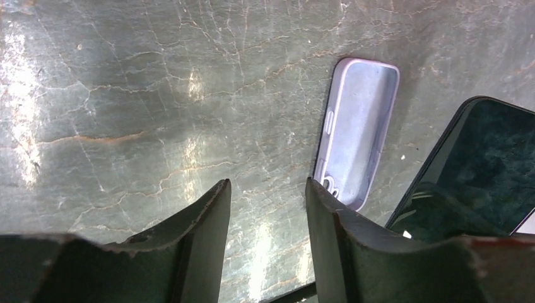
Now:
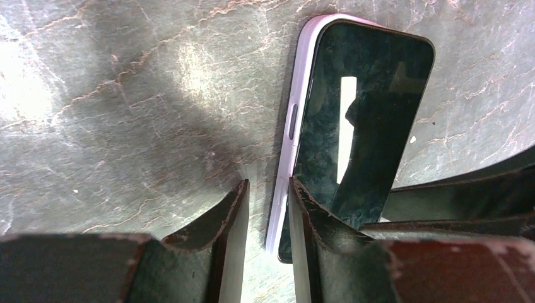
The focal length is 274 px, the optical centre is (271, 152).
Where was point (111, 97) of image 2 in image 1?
[259, 88]
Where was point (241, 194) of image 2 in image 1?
on the gripper
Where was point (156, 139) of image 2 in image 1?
[270, 117]
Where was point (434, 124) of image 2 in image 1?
[417, 149]
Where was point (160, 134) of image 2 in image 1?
[273, 114]
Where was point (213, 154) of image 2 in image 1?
[293, 134]
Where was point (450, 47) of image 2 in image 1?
[432, 98]
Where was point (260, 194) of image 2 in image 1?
[309, 169]
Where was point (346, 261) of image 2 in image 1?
on the gripper
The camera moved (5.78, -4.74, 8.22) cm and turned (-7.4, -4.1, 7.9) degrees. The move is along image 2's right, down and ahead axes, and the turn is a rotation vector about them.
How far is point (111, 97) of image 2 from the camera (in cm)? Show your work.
In image 1: (259, 88)
Lens distortion: small
Corrected for the turn = (259, 88) rotated by (7.4, 4.1, -7.9) degrees = (267, 51)
Shift in x = 267 - 111 = 156 px
Pixels from centre = 267 - 271 = -4 px
Depth = (focal length × move right - pixels from centre × move ahead) / shift = (274 × 5.78 - (-4) × 8.22) / 156 = (1583.72 - (-32.88)) / 156 = 1616.6 / 156 = 10.4 cm
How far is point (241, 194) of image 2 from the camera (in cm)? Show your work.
In image 1: it moves with the camera, so can't triangulate
Depth by eye ≈ 11.7 cm
